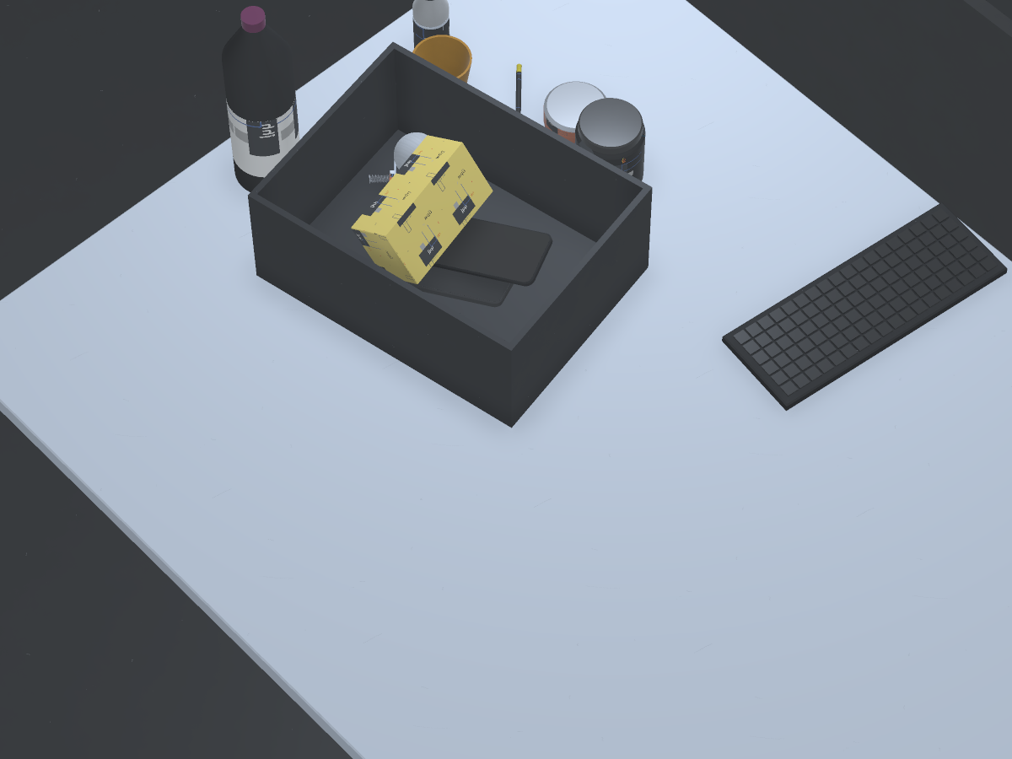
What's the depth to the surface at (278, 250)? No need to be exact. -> about 14 ft
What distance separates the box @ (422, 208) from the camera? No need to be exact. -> about 14 ft
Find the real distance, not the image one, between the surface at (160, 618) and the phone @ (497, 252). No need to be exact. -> about 4 ft
